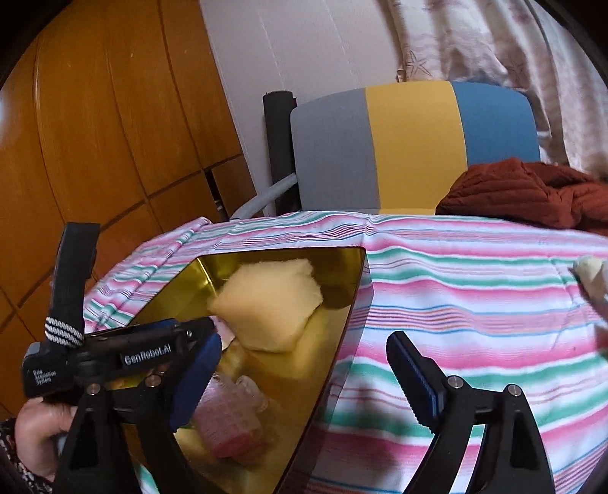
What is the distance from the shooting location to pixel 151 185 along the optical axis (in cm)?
84.3

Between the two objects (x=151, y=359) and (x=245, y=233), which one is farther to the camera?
(x=245, y=233)

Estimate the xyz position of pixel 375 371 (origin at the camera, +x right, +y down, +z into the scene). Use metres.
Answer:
(0.060, 0.086, 0.175)

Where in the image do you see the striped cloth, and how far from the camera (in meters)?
(475,274), 0.236 meters

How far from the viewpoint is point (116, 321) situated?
353 millimetres

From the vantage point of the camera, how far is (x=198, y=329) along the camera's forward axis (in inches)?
6.95

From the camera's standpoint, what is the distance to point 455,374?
5.84 inches

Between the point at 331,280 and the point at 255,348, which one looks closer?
the point at 255,348

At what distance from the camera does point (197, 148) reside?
1.046m

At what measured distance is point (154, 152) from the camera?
826 millimetres

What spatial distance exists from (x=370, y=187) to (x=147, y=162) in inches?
38.80

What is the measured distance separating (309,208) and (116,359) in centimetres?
103.5

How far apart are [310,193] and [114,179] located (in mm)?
879

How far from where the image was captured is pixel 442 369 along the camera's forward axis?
0.157 meters

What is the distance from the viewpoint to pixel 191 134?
39.18 inches

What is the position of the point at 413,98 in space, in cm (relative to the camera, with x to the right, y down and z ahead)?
(42.8, -65.4, 65.5)

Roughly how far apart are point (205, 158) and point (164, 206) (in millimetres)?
384
